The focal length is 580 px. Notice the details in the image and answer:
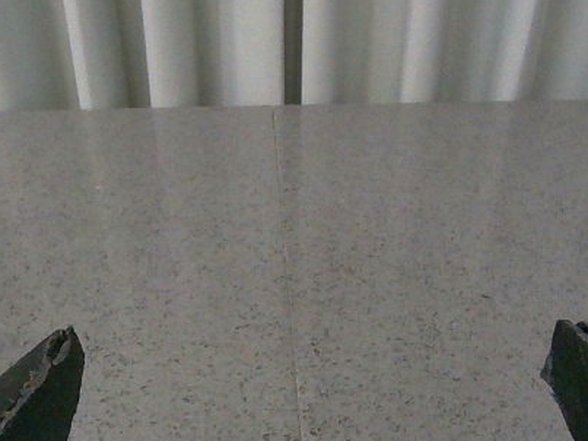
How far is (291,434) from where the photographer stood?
27.4 cm

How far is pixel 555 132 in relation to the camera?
0.604 meters

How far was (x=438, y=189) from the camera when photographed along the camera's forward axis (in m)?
0.491

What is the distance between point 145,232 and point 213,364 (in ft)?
0.479

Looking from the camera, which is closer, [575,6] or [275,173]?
[275,173]

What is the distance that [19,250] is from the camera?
1.299ft

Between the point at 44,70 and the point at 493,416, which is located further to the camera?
the point at 44,70

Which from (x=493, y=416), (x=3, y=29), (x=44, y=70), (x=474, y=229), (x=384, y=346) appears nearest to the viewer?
(x=493, y=416)

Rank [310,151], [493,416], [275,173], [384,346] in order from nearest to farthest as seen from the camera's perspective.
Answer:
[493,416] < [384,346] < [275,173] < [310,151]

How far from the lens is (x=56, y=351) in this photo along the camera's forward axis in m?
0.087

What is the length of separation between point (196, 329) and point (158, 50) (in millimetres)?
407

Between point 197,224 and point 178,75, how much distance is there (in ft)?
0.939

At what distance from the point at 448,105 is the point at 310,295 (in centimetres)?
38.4

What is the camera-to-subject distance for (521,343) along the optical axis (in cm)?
33.3

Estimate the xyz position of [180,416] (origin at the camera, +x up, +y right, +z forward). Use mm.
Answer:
(-95, -55, 279)

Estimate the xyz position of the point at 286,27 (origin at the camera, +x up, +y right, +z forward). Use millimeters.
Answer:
(213, -9, 639)

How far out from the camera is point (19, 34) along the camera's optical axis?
0.625 metres

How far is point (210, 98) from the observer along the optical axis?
0.689 metres

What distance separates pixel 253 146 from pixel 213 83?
0.529ft

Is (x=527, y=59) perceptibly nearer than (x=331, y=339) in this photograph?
No

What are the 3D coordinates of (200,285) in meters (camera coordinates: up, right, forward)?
(-0.042, -0.060, 0.369)

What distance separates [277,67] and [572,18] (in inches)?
13.44

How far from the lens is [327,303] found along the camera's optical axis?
35.8cm
